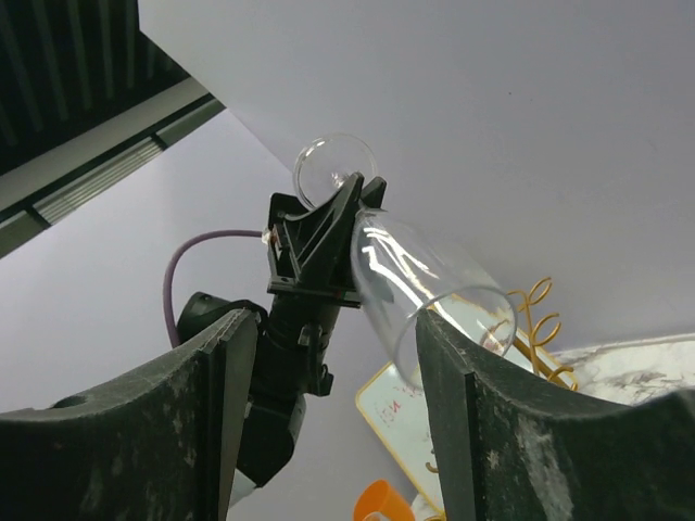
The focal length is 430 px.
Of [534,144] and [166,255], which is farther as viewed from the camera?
[166,255]

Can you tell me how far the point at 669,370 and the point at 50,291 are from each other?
1.096 meters

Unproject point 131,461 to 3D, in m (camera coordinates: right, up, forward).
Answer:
(-0.034, -0.031, 0.066)

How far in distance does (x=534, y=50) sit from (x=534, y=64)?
0.059ft

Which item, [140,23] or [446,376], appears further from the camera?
[140,23]

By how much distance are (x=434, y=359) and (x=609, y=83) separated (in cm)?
55.6

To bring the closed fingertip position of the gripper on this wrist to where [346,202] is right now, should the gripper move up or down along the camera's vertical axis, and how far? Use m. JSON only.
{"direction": "up", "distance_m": 0.060}

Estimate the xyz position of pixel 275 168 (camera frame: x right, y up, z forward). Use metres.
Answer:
(-0.190, 0.238, 1.069)

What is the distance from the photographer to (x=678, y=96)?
0.487m

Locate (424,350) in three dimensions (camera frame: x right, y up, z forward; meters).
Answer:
(0.023, -0.027, 0.133)

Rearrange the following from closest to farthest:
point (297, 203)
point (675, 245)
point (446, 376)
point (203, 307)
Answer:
point (446, 376), point (203, 307), point (297, 203), point (675, 245)

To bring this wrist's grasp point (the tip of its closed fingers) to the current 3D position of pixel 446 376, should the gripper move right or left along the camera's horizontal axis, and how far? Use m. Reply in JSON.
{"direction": "right", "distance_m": 0.029}

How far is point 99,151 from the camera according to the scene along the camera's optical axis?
272.5cm

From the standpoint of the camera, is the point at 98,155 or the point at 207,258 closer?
the point at 207,258

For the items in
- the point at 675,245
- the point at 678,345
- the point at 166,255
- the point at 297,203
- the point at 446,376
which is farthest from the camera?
the point at 166,255

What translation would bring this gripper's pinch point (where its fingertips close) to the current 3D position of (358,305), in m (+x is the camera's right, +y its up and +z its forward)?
(0.012, -0.012, 0.171)

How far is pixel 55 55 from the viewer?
212.3cm

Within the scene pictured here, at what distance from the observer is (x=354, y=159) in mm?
332

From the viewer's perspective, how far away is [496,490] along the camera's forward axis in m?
0.068

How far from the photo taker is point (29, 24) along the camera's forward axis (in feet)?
6.169

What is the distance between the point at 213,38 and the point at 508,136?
64.6 cm

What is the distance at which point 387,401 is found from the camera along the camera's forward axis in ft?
2.864

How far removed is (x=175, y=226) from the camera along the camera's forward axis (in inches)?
36.69

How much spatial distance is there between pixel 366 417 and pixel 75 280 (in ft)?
2.107

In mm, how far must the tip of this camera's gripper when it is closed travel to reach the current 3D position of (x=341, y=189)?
163

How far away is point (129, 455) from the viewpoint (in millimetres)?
65

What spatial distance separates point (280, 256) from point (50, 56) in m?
2.502
